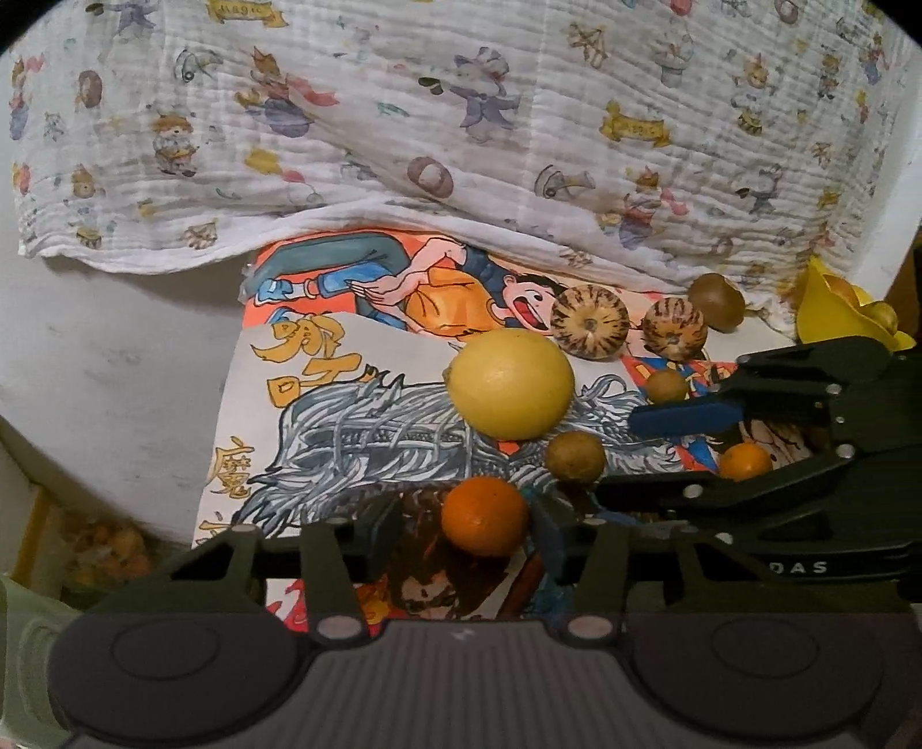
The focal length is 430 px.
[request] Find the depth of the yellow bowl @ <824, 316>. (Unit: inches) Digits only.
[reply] 13.8
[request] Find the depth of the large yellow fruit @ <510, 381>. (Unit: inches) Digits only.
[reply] 7.6
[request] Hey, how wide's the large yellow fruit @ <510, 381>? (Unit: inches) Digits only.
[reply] 2.3
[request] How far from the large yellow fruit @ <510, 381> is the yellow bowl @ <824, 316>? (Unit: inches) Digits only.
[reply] 16.8
